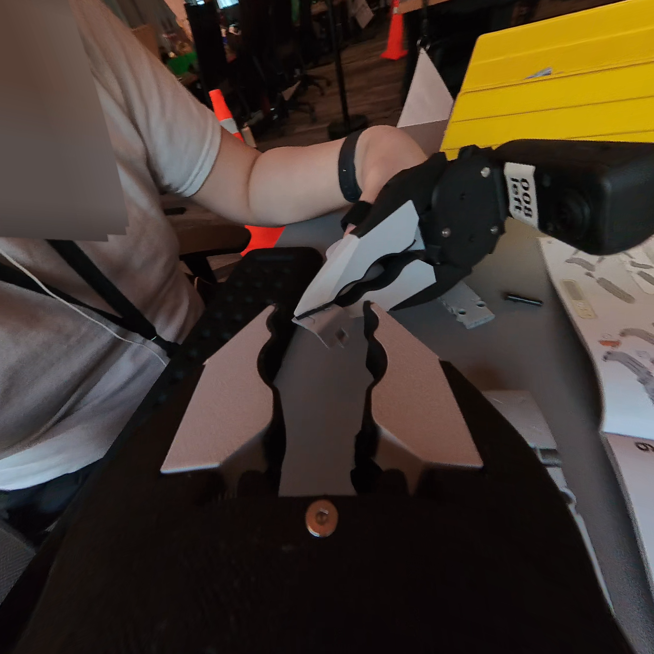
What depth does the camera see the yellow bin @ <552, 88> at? About 23.0 centimeters.
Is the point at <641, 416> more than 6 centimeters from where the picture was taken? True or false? True.
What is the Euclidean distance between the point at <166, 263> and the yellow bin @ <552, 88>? About 41.3 centimeters.
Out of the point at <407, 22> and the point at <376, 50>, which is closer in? The point at <407, 22>.
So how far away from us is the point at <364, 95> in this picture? About 314.7 centimeters.
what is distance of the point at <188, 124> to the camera About 30.8 centimeters.
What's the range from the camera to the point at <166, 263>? About 32.9 centimeters.
